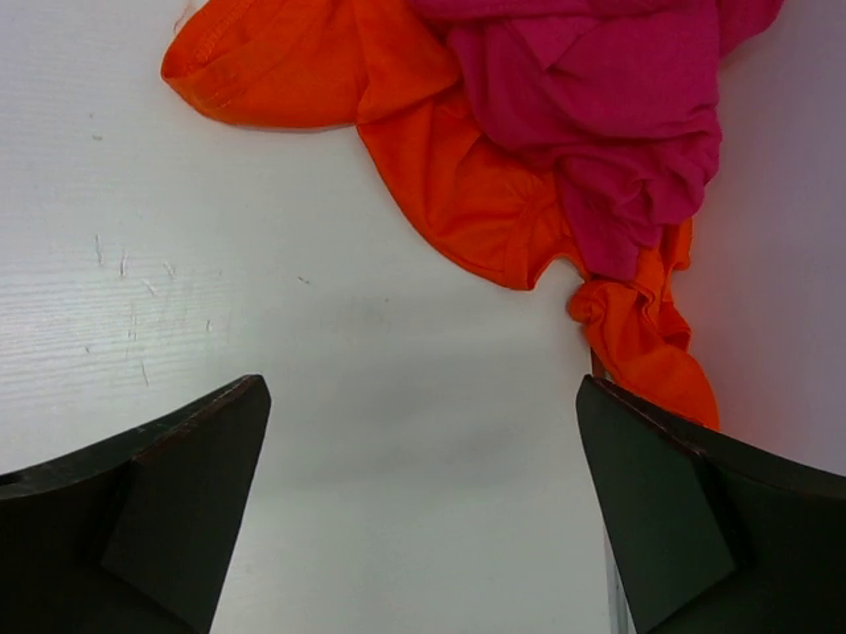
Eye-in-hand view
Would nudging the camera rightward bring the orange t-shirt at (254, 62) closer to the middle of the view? no
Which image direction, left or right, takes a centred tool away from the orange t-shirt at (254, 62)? right
